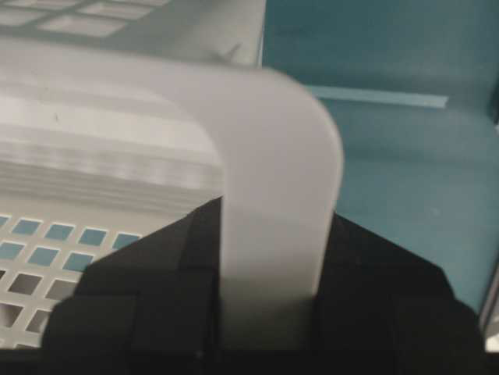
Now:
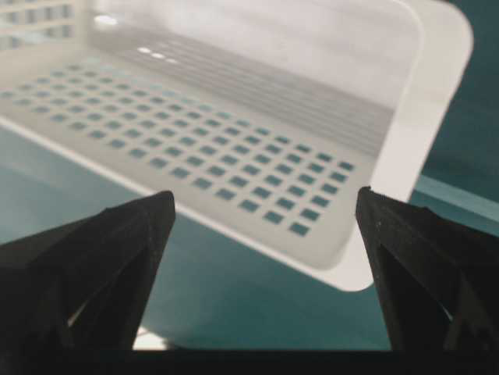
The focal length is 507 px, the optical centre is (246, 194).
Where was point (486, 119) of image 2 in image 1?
[309, 32]
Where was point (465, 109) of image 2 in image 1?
[297, 28]
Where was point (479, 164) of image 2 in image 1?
[312, 59]
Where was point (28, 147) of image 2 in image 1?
out of view
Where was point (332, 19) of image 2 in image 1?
out of view
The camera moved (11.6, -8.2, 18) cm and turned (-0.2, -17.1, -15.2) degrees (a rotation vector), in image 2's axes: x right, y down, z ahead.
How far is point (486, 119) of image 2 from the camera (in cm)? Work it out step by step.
In image 1: (309, 32)
Lens distortion: small
Corrected for the turn = (309, 32) rotated by (0.2, 17.1, 15.2) degrees = (519, 59)
Shift in y = 59 - 119 = -60 px
Pixels from centre = 59 - 194 = -135 px
Depth = (focal length * move down - pixels from centre * move ahead) / shift = (507 * (-8.2) - (-135) * 18) / (-60) = (-4157.4 - (-2430)) / (-60) = -1727.4 / (-60) = 28.8 cm
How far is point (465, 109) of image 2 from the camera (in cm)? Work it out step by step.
In image 1: (297, 28)
Lens distortion: small
Corrected for the turn = (297, 28) rotated by (0.2, 17.1, 15.2) degrees = (506, 53)
Shift in y = 53 - 109 = -56 px
Pixels from centre = 53 - 194 = -141 px
Depth = (focal length * move down - pixels from centre * move ahead) / shift = (507 * (-8.2) - (-141) * 18) / (-56) = (-4157.4 - (-2538)) / (-56) = -1619.4 / (-56) = 28.9 cm
